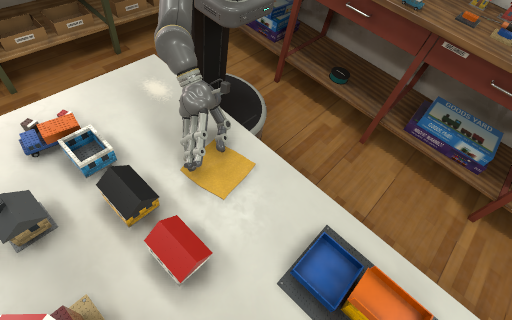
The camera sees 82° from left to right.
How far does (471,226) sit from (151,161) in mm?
1896

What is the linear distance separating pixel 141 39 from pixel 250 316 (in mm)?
2345

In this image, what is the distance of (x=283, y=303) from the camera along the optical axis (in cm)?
59.5

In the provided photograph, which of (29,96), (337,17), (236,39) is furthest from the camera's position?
(236,39)

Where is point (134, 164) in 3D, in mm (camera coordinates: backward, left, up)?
(-732, 303, -11)

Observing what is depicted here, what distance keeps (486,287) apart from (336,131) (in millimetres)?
1200

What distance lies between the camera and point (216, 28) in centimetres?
134.9

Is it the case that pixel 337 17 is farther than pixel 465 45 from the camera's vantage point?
Yes

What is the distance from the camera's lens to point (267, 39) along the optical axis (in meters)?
2.208

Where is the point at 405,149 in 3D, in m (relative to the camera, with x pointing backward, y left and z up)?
(-2.055, -1.048, 0.074)

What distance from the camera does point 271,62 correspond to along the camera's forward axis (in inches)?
95.08

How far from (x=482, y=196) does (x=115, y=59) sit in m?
2.695

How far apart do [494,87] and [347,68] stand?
0.990m

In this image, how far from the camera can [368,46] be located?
2.220 metres

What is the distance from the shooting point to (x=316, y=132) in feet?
6.628

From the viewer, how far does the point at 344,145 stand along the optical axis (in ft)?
6.523

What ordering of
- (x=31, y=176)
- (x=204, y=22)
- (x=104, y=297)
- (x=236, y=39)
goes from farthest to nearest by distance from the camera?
1. (x=236, y=39)
2. (x=204, y=22)
3. (x=31, y=176)
4. (x=104, y=297)

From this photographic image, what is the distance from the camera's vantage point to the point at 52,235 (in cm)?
60.4

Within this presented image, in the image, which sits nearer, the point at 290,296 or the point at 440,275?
the point at 290,296

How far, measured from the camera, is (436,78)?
2.018 metres

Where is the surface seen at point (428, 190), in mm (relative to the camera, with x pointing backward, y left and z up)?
(-1869, -1099, -194)

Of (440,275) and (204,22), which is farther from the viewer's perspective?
(440,275)

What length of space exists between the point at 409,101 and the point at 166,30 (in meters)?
1.863
